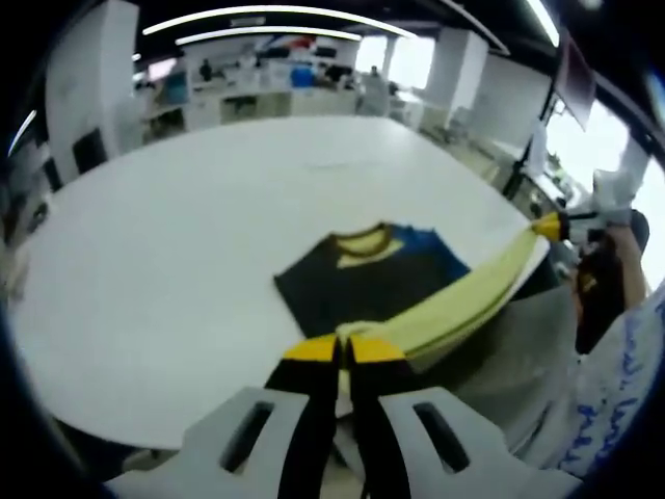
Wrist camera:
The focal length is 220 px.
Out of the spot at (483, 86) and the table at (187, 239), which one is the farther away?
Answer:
My answer is the spot at (483, 86).
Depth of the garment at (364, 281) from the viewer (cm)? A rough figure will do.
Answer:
Around 37 centimeters.
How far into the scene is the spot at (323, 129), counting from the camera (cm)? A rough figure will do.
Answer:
Its depth is about 90 centimeters.
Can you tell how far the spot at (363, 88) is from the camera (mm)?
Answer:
About 2226 millimeters from the camera.
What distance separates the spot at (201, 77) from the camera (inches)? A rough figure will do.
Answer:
The spot at (201, 77) sits about 131 inches away.
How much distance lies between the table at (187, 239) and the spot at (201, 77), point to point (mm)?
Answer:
~5780 millimeters
